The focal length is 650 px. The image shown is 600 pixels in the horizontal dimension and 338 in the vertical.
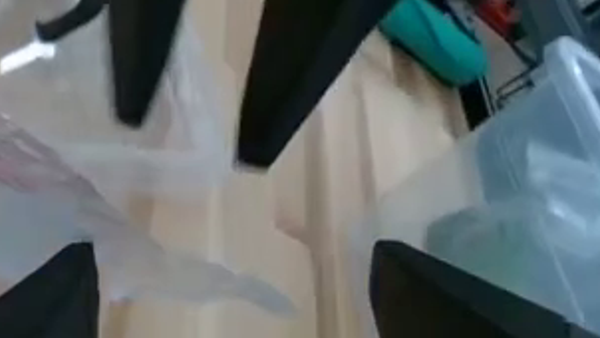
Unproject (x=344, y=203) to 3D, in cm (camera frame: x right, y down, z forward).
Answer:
(2.5, 2.1, 40.4)

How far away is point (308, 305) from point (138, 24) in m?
0.22

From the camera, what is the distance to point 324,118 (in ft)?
1.44

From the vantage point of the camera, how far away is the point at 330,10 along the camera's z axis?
0.535 feet

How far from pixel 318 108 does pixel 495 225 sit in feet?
0.48

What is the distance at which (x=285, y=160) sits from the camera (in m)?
0.38

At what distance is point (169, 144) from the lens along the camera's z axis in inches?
12.47

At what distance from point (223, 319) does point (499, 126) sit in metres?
0.18

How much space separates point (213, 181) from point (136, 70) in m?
0.19

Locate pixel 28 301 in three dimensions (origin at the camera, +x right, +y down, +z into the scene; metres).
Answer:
(-0.033, 0.016, 0.075)

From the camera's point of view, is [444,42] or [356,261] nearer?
[356,261]

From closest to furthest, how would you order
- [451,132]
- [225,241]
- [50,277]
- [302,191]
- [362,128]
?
[50,277] < [225,241] < [302,191] < [362,128] < [451,132]

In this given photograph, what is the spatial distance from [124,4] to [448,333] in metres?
0.10

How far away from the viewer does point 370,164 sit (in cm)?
45.2

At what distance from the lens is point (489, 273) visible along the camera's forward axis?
0.33 meters

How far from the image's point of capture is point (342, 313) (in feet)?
1.15

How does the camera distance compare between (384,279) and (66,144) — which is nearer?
(384,279)

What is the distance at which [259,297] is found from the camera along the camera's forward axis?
309mm

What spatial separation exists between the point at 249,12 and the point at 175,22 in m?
0.31

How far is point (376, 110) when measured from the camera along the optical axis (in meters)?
0.50

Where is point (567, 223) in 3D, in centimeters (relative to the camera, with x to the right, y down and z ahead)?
(11.3, 2.4, 30.6)

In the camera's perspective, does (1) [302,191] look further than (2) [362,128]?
No

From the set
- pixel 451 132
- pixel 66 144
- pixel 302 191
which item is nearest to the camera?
pixel 66 144
